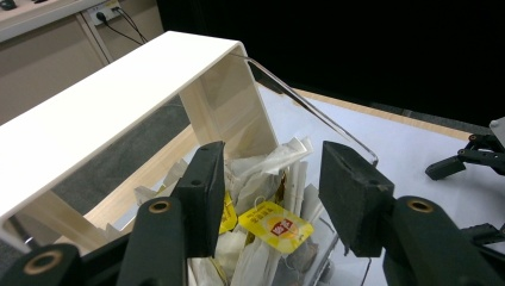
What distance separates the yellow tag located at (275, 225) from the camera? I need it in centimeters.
12.3 cm
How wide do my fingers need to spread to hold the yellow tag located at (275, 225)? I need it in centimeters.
3.1 cm
